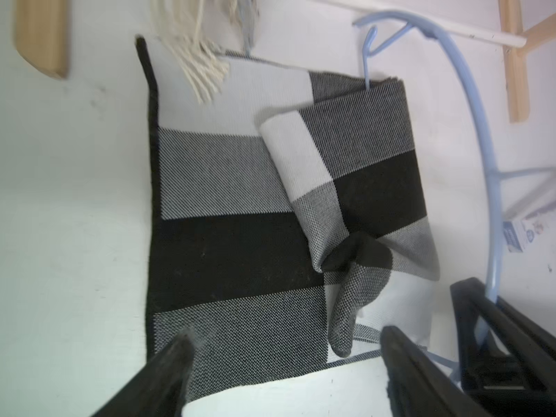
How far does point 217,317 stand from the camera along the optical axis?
21.5 cm

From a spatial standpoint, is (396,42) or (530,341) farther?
(396,42)

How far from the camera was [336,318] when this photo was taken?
0.672 feet

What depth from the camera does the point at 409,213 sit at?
0.835ft

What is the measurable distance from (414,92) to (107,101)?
34.4 centimetres

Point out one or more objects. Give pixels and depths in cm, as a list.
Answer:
- checked scarf [234, 230]: 22.4 cm

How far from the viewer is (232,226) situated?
8.81 inches

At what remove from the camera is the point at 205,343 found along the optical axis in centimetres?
21.1

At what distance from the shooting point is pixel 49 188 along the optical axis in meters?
0.198

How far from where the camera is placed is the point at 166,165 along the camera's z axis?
21.1cm

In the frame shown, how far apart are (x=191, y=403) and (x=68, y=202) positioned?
0.193 m

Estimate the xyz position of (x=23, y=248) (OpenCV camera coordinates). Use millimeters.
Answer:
(-198, 29, 193)

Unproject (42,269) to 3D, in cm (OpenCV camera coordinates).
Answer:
(-18.5, 4.5, 19.5)

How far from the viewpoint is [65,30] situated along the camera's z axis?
205 mm

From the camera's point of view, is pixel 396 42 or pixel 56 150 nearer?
pixel 56 150

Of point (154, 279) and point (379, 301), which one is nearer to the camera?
point (154, 279)

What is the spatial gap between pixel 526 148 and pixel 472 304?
1.081ft

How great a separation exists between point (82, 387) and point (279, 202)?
0.215 metres
